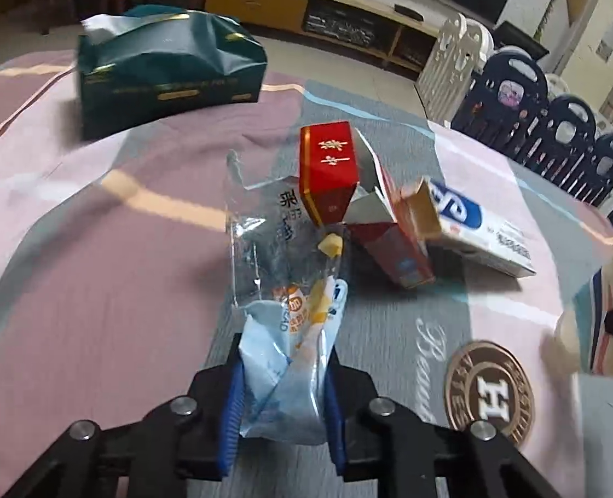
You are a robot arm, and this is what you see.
<question>The blue-and-white toothpaste box at 475,231 farther than the spot at pixel 261,322 by? Give it in m.</question>
<answer>0.077 metres.</answer>
<question>Need depth of the spot at pixel 82,47 from the camera. Give it in m.</question>
<answer>0.173 metres.</answer>
<question>Depth of the round emblem at 492,393 from the viewer? Give it in m.</question>
<answer>0.168 metres.</answer>
<question>What is the distance between the camera and the red cigarette pack at 330,171? Give it in m.</question>
<answer>0.128 metres.</answer>
<question>Please tell me the depth of the crumpled plastic snack wrapper at 289,302 as seen from the camera. Give it in m.</question>
<answer>0.119 metres.</answer>
<question>Relative to the spot at pixel 538,399, how far back does the spot at pixel 173,17 sit? Give it in m.</question>
<answer>0.037 metres.</answer>
<question>Determine whether the spot at pixel 260,196 is positioned farther from the camera than the spot at pixel 445,335. (yes/no)</question>
<answer>No.</answer>
<question>Taking 0.03 metres as the threshold, is the spot at pixel 155,449 beyond it from the camera? (yes/no)</question>
<answer>Yes.</answer>
